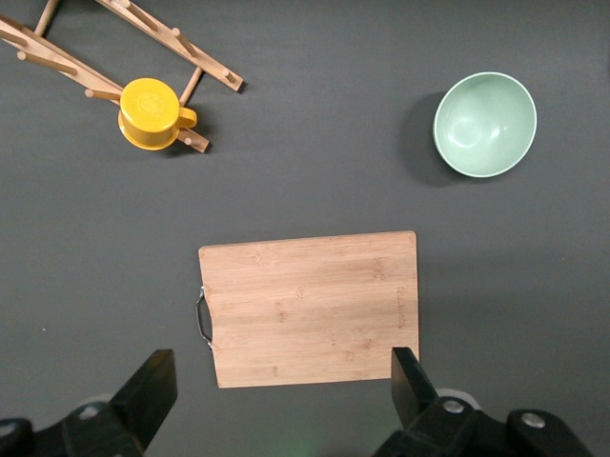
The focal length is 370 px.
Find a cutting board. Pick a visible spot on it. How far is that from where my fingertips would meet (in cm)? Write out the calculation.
Where the fingertips would meet: at (284, 372), depth ≈ 16.4 cm
Cutting board: at (308, 309), depth ≈ 57.6 cm
Forward = object depth − fingertip depth = 57.6 − 16.4 = 41.2 cm
Right of the fingertips ≈ 1.1 cm
Down from the fingertips ≈ 5.8 cm
Total distance = √(forward² + right² + down²) = √(41.2² + 1.1² + 5.8²) = 41.6 cm
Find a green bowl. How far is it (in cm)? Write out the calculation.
Pixel: (486, 114)
Opposite edges: (485, 72), (485, 177)
Apparent size = 177 − 72 = 105 px
True size ≈ 13.6 cm
Distance from the camera = focal length × true size ÷ apparent size = 370 × 13.6 ÷ 105 = 47.9 cm
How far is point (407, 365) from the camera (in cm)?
13.1
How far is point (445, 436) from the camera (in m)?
0.09
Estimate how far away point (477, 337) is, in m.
0.59
